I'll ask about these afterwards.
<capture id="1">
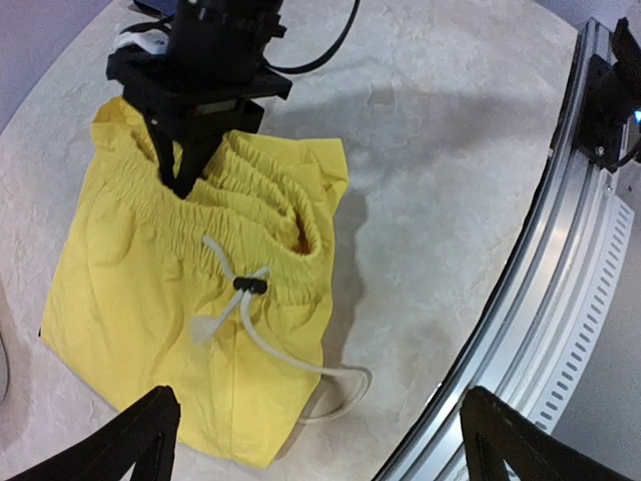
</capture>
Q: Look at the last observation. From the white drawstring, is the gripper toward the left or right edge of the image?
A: right
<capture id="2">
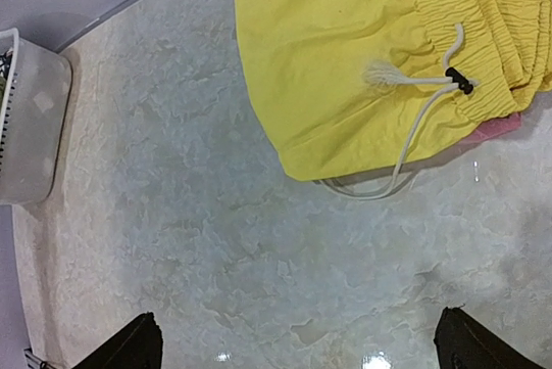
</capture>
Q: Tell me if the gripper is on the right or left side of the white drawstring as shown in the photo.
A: left
